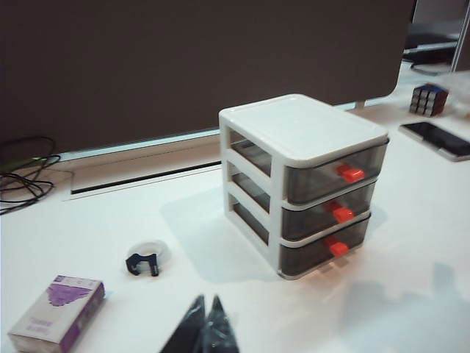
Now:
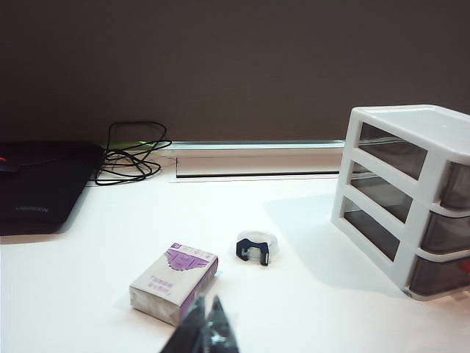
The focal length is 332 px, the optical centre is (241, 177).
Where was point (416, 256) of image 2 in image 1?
[280, 245]
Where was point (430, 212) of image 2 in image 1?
[282, 208]
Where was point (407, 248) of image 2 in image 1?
[274, 239]
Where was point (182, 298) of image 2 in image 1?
[62, 334]
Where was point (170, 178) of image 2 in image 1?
[64, 195]
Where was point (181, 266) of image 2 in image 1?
[62, 301]
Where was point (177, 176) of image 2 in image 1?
[72, 191]
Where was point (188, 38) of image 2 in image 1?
[55, 44]
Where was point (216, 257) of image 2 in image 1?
[100, 283]
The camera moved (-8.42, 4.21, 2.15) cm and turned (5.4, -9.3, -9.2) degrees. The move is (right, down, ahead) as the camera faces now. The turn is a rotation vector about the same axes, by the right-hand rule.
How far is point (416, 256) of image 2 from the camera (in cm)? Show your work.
Match in image 1: (280, 245)
Lens distortion: small
Corrected for the turn = (280, 245) rotated by (-5.4, 9.3, 9.2) degrees = (323, 291)
Disparity in x = 323 − 416 = -93 px
Pixels from centre = 323 − 241 = 82 px
Depth = (focal length × move right − pixels from centre × move ahead) ÷ disparity = (332 × (-8.42) − 82 × 2.15) ÷ (-93) = (-2795.44 − 176.3) ÷ (-93) = -2971.74 ÷ (-93) = 32.0 cm
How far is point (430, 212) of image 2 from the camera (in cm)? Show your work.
Match in image 1: (282, 208)
Lens distortion: small
Corrected for the turn = (282, 208) rotated by (-5.4, 9.3, 9.2) degrees = (331, 252)
Disparity in x = 331 − 430 = -99 px
Pixels from centre = 331 − 241 = 90 px
Depth = (focal length × move right − pixels from centre × move ahead) ÷ disparity = (332 × (-8.42) − 90 × 2.15) ÷ (-99) = (-2795.44 − 193.5) ÷ (-99) = -2988.94 ÷ (-99) = 30.2 cm
